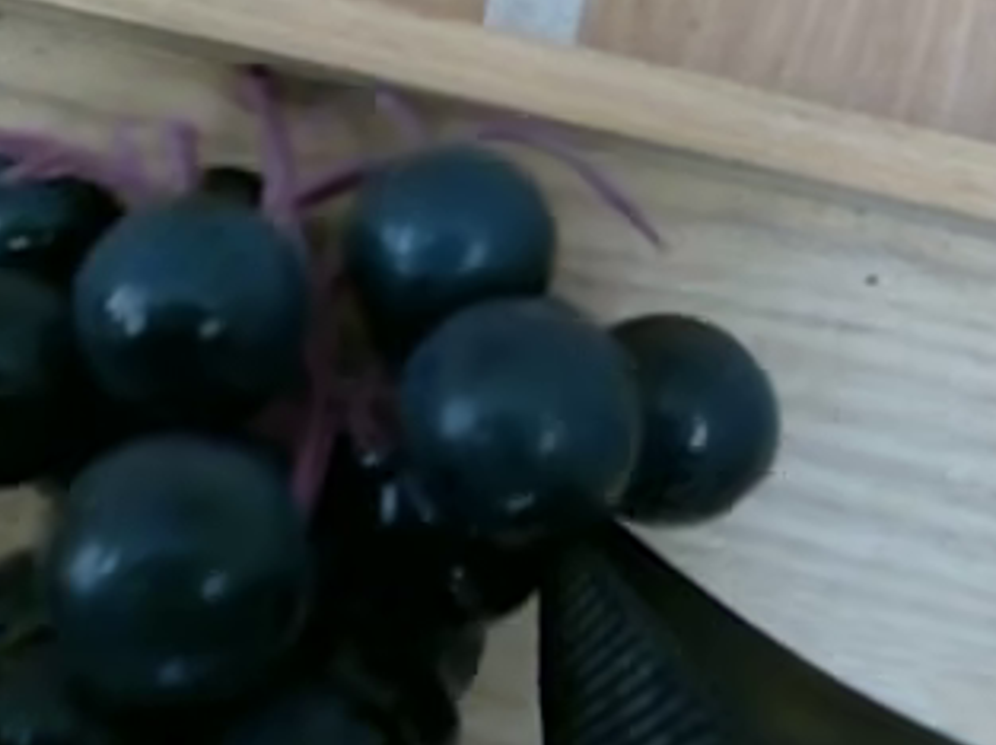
How far should the jaws open to grab one of the grapes?
[a] 88 mm [b] 19 mm [c] 41 mm [d] 189 mm
Answer: [b]
